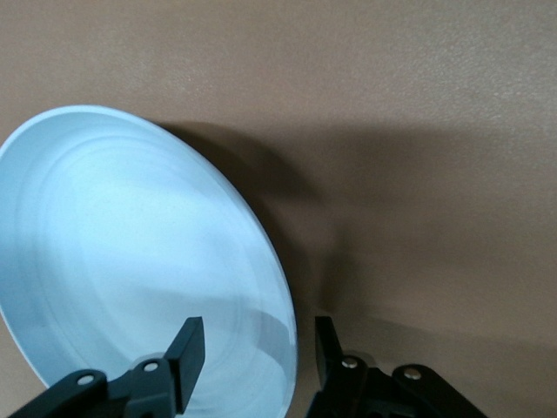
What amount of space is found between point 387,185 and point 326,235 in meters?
0.035

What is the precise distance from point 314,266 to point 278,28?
0.345ft

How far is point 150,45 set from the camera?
6.42 inches

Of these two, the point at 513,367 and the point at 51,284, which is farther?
the point at 51,284

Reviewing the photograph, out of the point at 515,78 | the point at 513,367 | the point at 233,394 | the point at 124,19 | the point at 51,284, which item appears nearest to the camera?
the point at 515,78

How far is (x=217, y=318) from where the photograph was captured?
0.186 metres

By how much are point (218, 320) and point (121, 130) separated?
11.1 cm

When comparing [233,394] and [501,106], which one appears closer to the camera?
[501,106]

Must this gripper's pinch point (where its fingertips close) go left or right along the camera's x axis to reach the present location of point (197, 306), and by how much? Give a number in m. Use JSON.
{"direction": "left", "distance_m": 0.036}

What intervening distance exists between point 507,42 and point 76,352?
11.12 inches

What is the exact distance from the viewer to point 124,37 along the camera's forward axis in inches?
6.58

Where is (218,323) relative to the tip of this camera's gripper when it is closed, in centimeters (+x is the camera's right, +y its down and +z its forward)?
(-2.4, 0.3, 2.3)

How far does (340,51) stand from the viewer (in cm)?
13.3

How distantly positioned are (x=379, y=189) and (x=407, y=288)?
0.045 m

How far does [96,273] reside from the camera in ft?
0.690

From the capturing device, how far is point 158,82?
0.166m

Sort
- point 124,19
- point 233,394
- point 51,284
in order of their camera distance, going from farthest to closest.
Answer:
point 51,284
point 233,394
point 124,19

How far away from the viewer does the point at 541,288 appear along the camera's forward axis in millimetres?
127

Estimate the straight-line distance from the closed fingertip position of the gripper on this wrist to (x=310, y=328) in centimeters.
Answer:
2.6

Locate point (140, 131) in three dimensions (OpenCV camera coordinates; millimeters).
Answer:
(-68, -38, 163)

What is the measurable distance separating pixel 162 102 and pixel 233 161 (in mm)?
48

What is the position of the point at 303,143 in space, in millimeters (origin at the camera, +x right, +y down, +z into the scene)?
(10, -29, 147)

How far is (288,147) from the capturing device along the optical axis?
150 millimetres

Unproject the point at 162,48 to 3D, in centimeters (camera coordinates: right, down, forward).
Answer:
(-5.7, -7.8, 16.1)

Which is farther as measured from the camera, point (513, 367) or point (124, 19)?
point (124, 19)

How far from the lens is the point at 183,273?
18.7 centimetres

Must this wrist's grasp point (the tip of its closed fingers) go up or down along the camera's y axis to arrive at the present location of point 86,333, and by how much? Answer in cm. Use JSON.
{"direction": "down", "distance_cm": 2.2}
